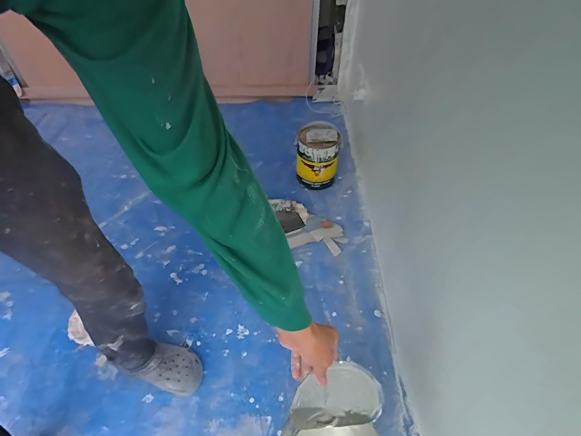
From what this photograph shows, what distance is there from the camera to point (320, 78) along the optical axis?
176.2 cm

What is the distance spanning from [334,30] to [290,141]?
1.822 ft

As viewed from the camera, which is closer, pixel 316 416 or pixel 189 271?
pixel 316 416

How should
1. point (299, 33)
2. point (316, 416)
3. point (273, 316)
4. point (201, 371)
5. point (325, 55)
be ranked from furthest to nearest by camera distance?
1. point (325, 55)
2. point (299, 33)
3. point (201, 371)
4. point (316, 416)
5. point (273, 316)

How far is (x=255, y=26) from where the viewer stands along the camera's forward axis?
62.71 inches

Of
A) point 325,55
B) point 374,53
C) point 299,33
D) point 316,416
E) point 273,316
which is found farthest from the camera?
point 325,55

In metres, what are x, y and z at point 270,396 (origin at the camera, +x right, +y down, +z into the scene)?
(-0.052, 0.441, 0.839)

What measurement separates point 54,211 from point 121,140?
0.235 m

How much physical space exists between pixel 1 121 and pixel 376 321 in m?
0.926

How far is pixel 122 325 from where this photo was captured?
2.166 ft

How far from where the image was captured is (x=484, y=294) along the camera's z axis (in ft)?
3.520

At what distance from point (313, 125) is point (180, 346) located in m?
0.893

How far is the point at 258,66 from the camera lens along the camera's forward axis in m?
1.711

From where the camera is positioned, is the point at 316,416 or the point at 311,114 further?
the point at 311,114

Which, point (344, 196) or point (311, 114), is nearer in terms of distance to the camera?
point (344, 196)

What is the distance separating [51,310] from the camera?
0.971 metres

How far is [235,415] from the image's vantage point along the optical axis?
801 millimetres

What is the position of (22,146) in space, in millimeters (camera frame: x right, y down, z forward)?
(-358, -96, 426)

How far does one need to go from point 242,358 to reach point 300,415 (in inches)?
14.57

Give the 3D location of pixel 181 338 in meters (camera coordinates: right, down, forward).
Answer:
(-0.305, 0.336, 0.924)

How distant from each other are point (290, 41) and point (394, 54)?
2.460 feet

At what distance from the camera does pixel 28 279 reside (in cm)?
103.2

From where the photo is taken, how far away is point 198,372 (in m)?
0.842
